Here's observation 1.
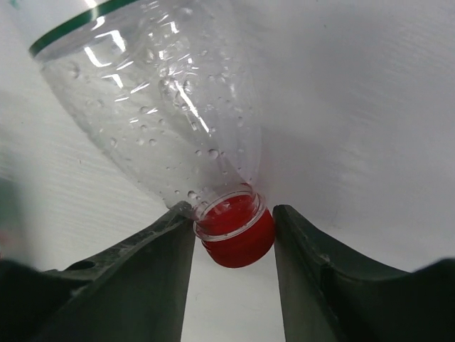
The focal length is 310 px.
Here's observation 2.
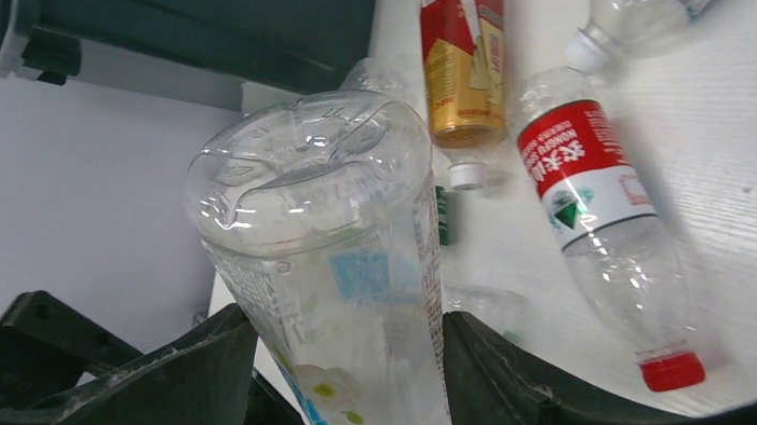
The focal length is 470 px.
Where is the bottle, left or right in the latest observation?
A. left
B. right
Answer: B.
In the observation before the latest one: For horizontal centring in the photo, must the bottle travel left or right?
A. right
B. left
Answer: A.
